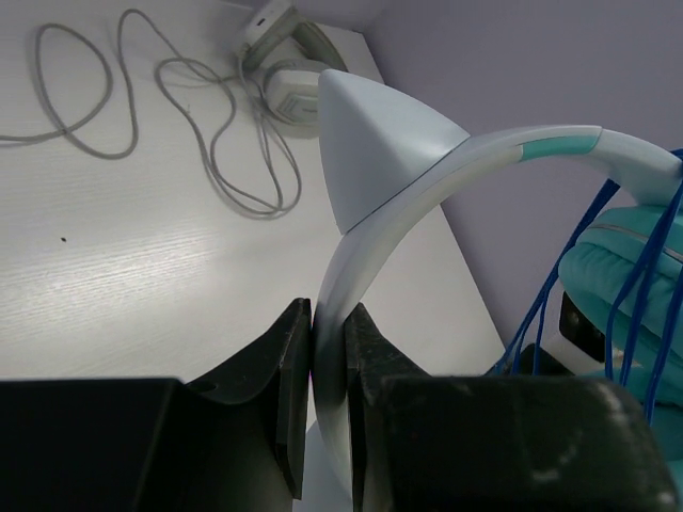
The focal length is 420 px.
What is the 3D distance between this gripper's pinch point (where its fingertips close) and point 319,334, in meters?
0.027

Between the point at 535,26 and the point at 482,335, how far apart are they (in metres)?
0.519

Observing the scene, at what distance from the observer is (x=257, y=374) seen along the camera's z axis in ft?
0.267

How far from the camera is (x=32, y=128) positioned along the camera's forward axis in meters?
0.393

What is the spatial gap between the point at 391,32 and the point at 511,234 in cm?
45.8

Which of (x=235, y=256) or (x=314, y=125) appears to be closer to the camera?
(x=235, y=256)

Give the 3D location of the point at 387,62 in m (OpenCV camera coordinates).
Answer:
(0.087, -0.402, 0.836)

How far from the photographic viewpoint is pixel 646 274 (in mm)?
125

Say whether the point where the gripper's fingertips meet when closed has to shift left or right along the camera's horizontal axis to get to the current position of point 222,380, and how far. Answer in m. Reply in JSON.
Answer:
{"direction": "left", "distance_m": 0.017}

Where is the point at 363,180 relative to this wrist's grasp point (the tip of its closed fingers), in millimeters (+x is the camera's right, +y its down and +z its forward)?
(11, -39, -33)

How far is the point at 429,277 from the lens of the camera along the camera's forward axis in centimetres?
71.5

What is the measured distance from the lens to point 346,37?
31.44 inches

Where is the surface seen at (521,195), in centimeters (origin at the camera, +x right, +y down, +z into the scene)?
(30.8, -11.5, 72.6)

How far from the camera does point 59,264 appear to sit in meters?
0.371

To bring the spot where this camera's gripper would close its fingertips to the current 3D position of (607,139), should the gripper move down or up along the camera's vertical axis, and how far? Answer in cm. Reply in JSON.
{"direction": "up", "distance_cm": 5.2}

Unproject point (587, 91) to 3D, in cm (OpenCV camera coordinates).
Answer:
(36.6, -25.7, 62.3)

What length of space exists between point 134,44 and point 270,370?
552mm

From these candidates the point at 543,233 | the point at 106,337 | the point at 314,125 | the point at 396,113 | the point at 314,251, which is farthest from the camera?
the point at 543,233

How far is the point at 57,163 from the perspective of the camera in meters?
0.397

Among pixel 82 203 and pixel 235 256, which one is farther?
pixel 235 256

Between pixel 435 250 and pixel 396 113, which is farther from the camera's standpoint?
pixel 435 250

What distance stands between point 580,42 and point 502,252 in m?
0.352

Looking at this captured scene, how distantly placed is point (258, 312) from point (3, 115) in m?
0.307

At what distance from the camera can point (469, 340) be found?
28.68 inches

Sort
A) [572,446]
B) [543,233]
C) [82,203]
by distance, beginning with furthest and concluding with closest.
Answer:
[543,233], [82,203], [572,446]

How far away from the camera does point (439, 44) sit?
758 mm

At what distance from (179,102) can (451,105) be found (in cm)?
48.8
